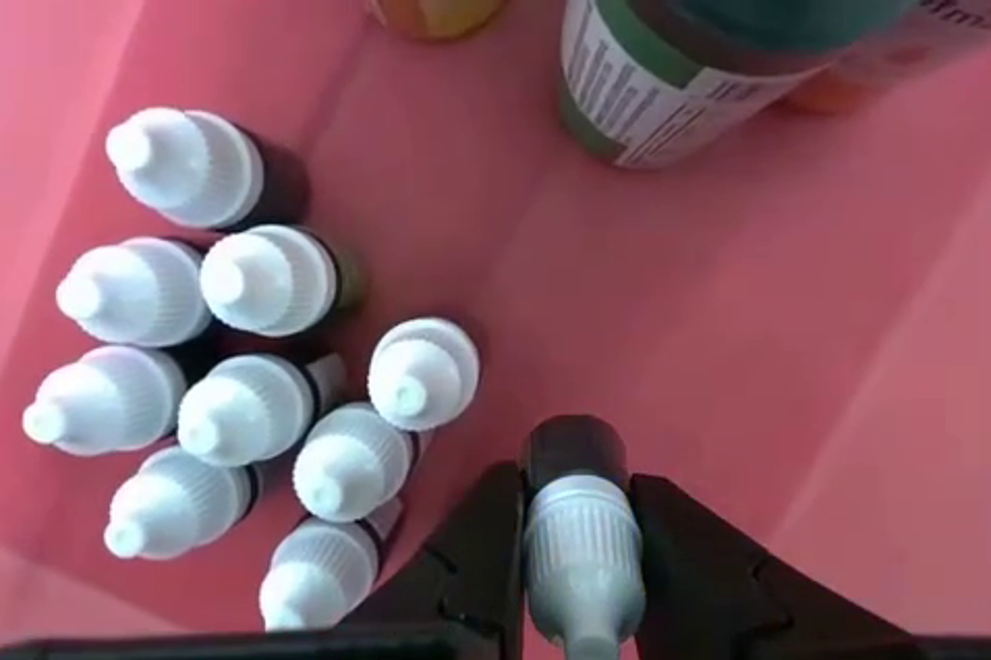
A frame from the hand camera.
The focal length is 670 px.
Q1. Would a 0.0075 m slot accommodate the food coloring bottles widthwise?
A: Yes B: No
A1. B

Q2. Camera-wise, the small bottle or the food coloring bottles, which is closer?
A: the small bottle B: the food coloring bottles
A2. A

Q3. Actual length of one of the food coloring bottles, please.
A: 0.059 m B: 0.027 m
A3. B

